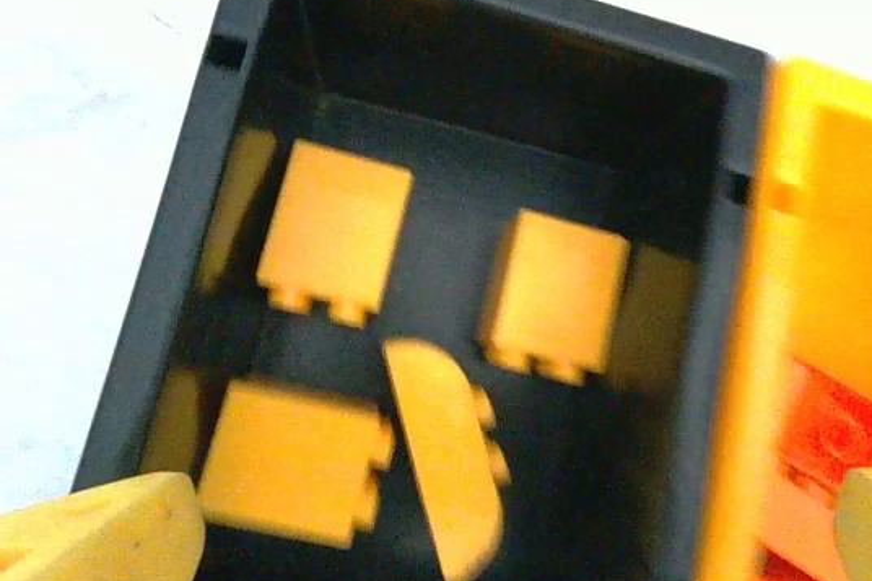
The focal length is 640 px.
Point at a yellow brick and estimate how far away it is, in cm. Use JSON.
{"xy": [295, 456], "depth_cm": 15.9}
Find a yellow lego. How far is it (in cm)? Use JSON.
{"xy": [337, 220], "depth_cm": 16.8}
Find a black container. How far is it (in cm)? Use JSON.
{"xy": [518, 95], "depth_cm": 17.9}
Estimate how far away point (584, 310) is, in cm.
17.9
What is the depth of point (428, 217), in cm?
20.5
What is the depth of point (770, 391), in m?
0.14
